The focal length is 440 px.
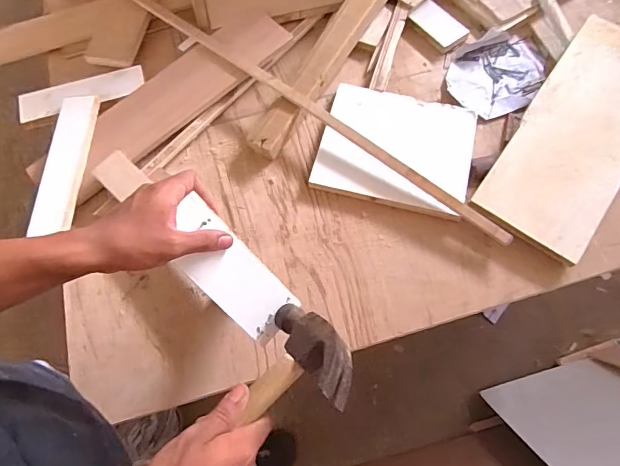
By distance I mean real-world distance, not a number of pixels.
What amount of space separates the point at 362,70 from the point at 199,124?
1.003 ft

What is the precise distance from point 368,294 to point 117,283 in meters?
0.363

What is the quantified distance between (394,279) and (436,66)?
41.1 cm

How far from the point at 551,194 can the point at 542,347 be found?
0.857 metres

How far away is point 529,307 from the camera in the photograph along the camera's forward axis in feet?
4.531

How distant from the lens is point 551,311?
1.371m

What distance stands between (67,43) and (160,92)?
0.780ft

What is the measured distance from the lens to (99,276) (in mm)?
639

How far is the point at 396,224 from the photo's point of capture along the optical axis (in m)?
0.654

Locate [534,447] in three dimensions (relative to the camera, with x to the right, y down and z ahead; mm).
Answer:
(531, 507, 1033)

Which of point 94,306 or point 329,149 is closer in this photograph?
point 94,306

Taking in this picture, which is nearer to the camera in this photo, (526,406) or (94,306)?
(94,306)

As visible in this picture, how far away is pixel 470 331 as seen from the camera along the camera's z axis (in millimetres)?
1379

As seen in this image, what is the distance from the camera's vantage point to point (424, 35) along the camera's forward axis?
806 millimetres

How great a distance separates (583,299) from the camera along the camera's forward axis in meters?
1.372

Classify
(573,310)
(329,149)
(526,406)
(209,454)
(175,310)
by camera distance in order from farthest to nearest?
(573,310) > (526,406) > (329,149) > (175,310) > (209,454)

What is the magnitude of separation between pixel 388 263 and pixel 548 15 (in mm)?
585

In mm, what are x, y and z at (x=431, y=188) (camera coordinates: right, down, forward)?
(181, -67, 648)

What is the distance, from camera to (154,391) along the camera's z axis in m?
0.571

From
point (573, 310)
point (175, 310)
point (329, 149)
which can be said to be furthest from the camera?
point (573, 310)

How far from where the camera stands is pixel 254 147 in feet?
2.287

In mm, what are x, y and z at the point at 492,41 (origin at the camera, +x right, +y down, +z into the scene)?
(333, -348, 795)

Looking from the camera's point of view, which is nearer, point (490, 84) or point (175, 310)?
point (175, 310)
